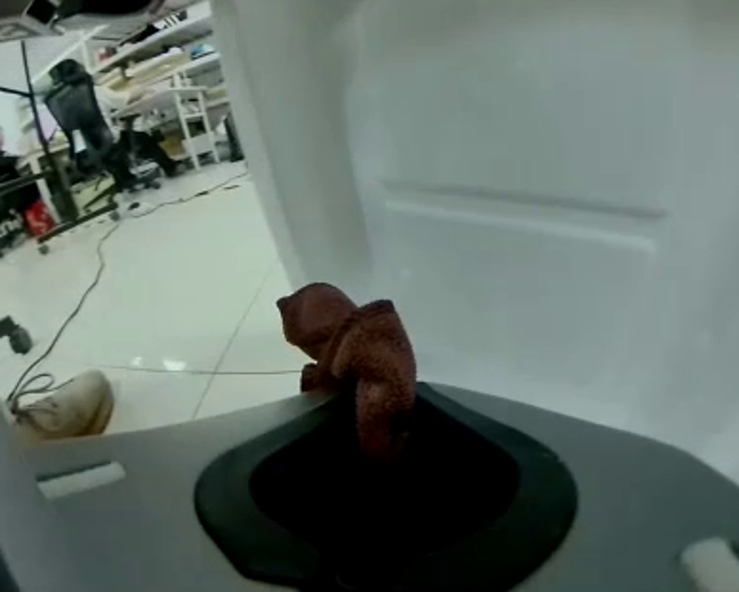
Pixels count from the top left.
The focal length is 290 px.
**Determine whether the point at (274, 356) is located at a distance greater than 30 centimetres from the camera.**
yes

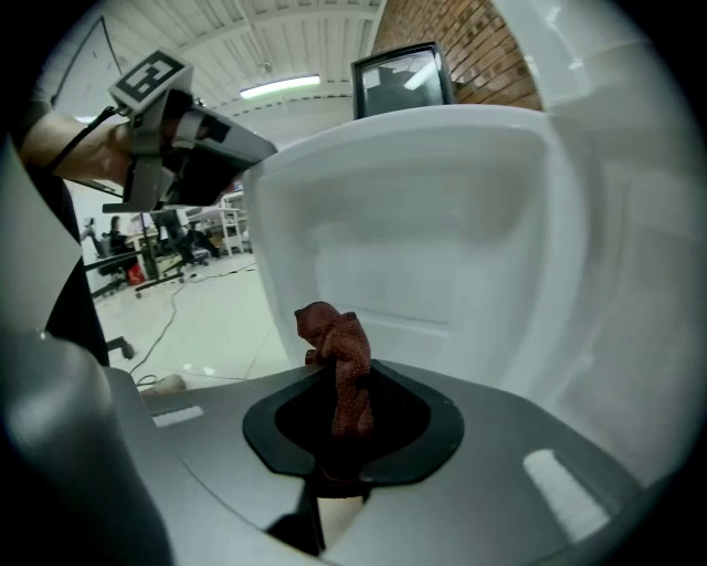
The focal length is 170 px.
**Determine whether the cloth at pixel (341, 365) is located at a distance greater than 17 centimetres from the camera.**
no

